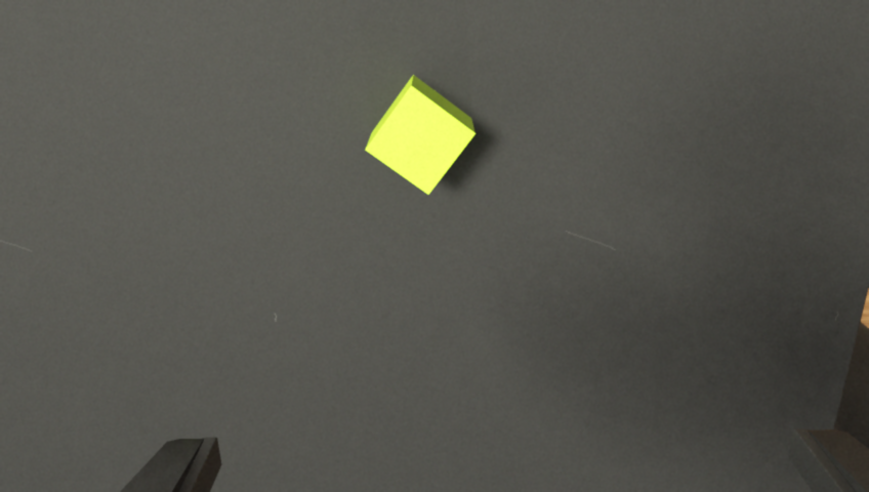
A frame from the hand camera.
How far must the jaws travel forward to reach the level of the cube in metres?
approx. 0.173 m
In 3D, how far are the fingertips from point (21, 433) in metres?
approx. 0.329 m
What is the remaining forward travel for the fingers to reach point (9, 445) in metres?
approx. 0.201 m
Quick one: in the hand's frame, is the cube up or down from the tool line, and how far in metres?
0.008 m up
